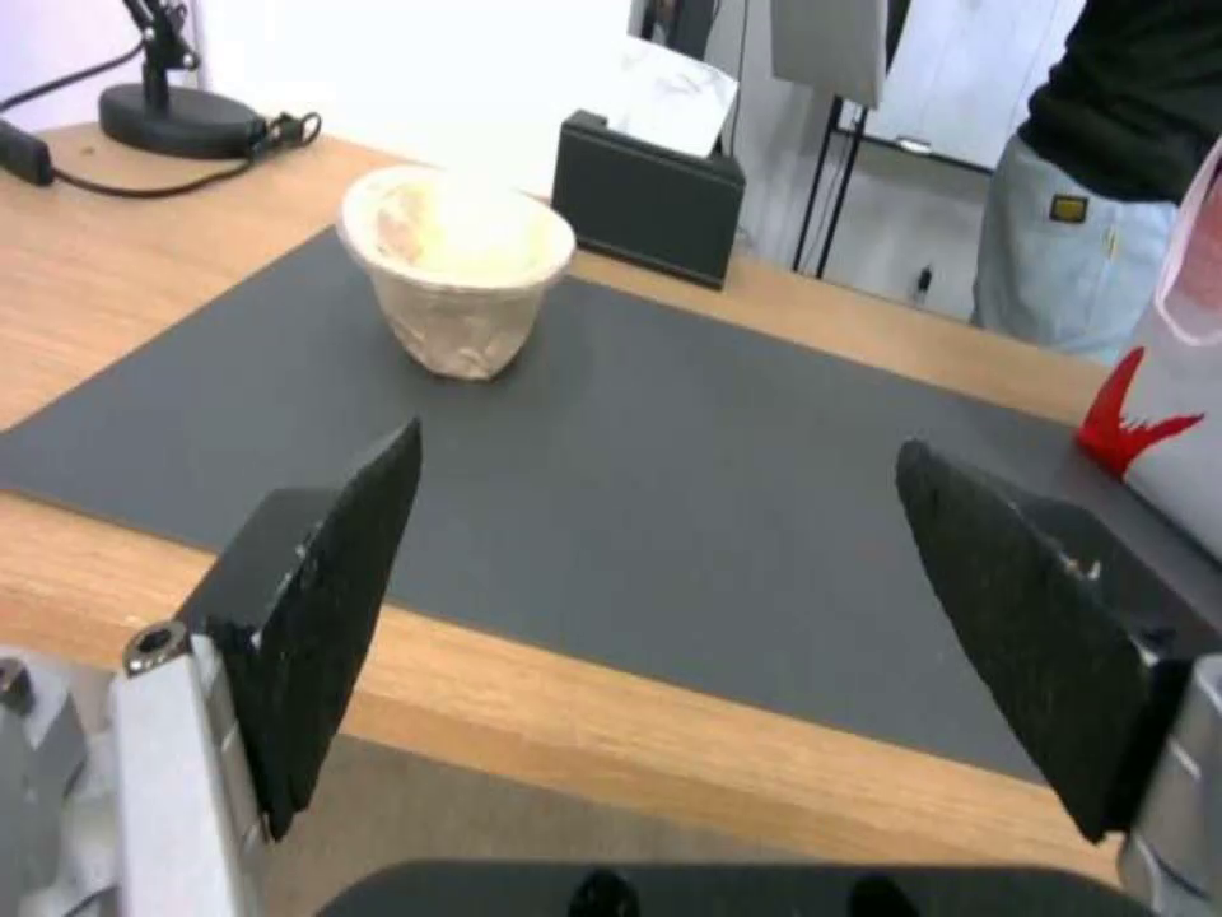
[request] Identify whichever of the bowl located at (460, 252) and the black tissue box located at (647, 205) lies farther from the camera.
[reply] the black tissue box
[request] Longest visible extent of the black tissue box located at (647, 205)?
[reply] 19.3 centimetres
